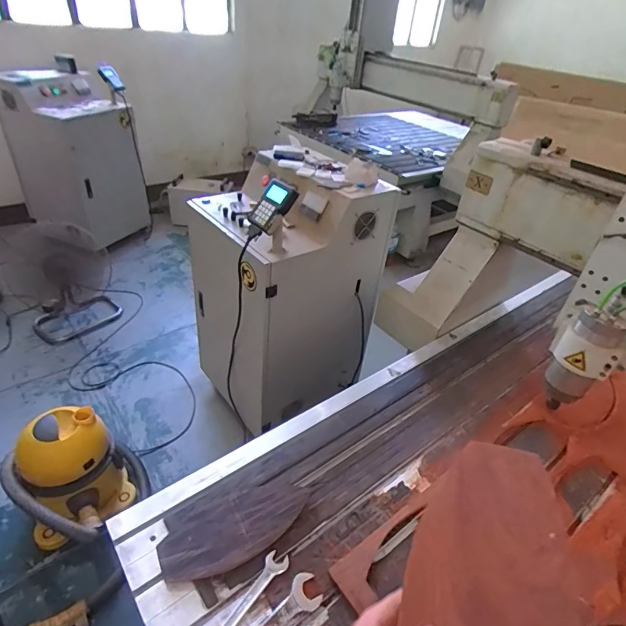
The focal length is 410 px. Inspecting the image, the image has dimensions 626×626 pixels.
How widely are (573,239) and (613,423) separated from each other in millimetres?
490

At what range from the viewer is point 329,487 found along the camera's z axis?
0.88 m

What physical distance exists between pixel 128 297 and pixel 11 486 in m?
1.49

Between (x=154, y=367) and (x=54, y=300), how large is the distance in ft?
2.54

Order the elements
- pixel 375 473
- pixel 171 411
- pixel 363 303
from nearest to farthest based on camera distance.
pixel 375 473 < pixel 363 303 < pixel 171 411

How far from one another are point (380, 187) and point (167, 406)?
1.40 m

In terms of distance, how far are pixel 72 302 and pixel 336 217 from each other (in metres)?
2.00

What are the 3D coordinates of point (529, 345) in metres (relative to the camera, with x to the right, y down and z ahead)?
(0.704, 0.105, 1.350)

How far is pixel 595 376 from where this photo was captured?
3.084 feet

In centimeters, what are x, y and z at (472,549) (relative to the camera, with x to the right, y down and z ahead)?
(13.5, 20.1, 35.1)

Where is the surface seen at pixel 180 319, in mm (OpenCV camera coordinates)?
(-825, 42, 2575)

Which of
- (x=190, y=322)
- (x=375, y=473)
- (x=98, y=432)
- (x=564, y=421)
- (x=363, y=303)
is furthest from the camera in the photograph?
(x=190, y=322)

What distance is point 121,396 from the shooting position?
2.01 m

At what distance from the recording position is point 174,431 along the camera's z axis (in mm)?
1882

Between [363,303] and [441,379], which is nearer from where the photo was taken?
[441,379]

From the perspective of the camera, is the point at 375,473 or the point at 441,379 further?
the point at 441,379

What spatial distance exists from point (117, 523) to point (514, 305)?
4.564 feet

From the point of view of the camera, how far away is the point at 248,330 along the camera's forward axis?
5.029 ft

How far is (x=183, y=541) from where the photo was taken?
29.70 inches

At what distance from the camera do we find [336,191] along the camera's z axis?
1332mm

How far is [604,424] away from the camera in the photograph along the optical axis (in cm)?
106.8

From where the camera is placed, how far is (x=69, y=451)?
1354mm

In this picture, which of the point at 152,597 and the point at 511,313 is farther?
the point at 511,313
